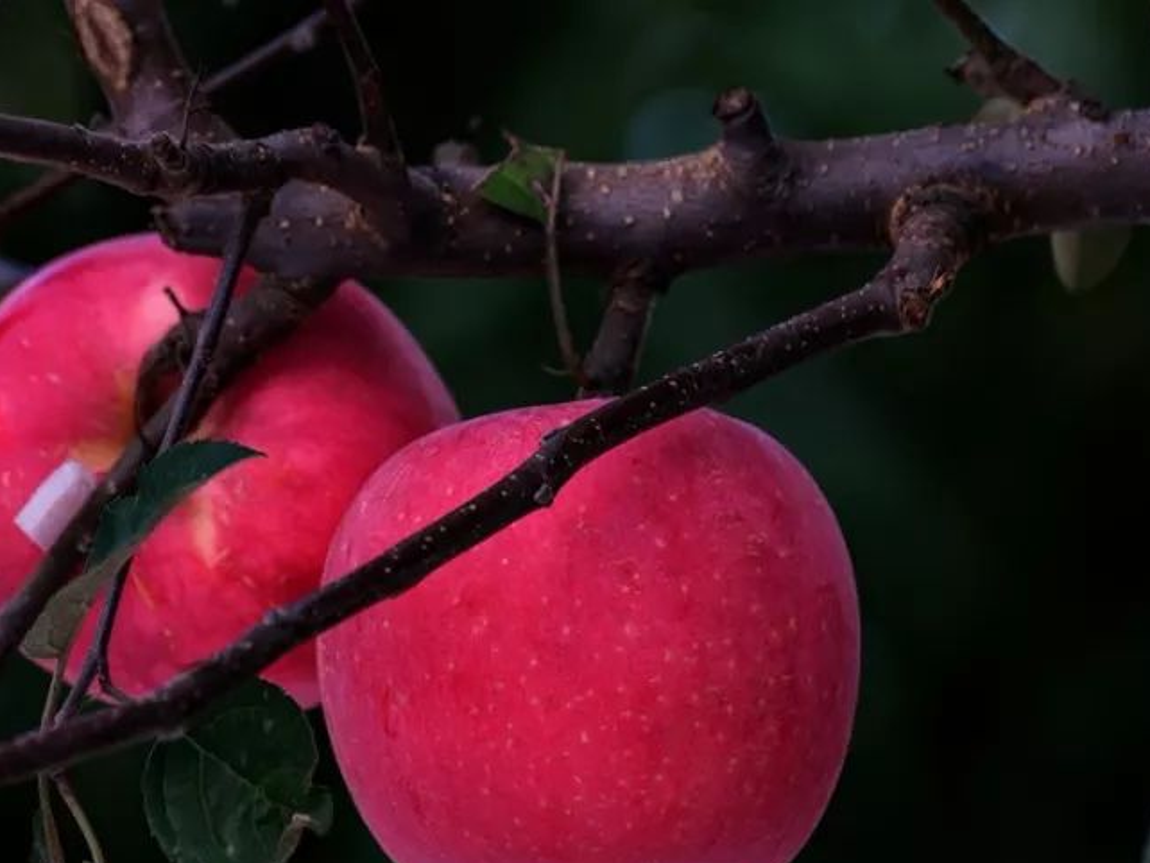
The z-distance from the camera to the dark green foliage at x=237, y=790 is 52.1cm.
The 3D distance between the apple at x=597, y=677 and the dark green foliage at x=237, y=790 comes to 6.4cm.
